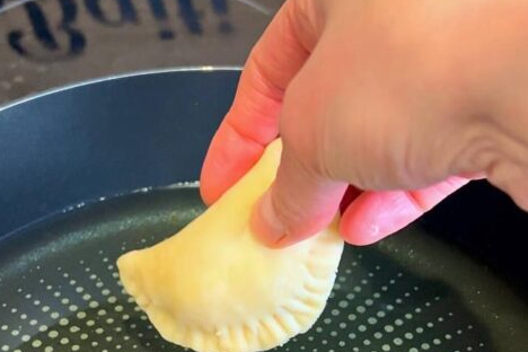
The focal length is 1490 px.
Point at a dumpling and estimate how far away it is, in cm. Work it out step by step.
Location: (234, 275)
Opposite edges: (134, 298), (342, 247)
Apparent size = √((342 − 134)² + (298 − 247)²) = 214 px
Real size ≈ 7.3 cm
Depth = focal length × real size ÷ apparent size = 1490 × 7.3 ÷ 214 = 50.8 cm
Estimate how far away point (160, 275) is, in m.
0.515
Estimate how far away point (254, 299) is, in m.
0.507
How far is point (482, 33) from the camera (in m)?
0.360
